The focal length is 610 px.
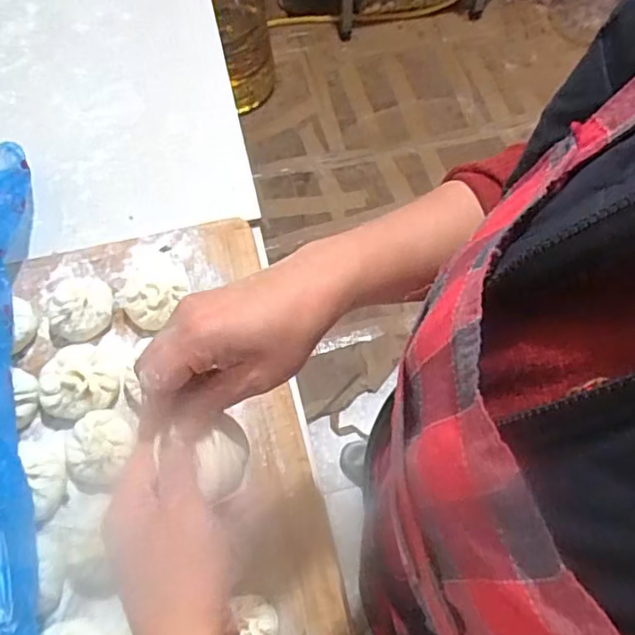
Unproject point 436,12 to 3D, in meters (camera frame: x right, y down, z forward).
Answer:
(0.398, -1.021, 2.015)

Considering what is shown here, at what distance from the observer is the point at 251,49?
1.780 m

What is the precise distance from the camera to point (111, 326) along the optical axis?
63.8cm

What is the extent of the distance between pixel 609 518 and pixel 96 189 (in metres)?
0.695

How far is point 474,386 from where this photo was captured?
0.209 m

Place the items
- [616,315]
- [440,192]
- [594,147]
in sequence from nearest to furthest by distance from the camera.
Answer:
[616,315] → [594,147] → [440,192]

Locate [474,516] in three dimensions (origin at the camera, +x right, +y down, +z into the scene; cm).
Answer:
(5.4, 6.9, 21.1)

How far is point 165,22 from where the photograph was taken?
86.0cm

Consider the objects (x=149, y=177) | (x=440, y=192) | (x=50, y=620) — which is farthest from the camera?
(x=149, y=177)

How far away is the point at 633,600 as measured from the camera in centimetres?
16.8

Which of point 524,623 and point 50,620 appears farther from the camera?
point 50,620

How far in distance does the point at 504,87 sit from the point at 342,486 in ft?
4.407

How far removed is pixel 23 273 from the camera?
673 millimetres

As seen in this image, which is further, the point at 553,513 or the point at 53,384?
the point at 53,384

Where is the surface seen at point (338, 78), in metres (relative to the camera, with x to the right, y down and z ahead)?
(0.069, -0.789, 1.990)

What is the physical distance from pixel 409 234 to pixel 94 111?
0.593m

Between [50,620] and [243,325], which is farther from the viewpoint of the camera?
[50,620]

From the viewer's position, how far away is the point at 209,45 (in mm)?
829

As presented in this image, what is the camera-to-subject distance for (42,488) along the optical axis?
54.7 cm

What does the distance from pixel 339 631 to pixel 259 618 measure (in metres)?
0.071

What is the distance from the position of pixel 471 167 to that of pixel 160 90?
548 millimetres

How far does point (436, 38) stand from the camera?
1.984 metres

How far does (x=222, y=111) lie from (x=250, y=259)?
8.80 inches
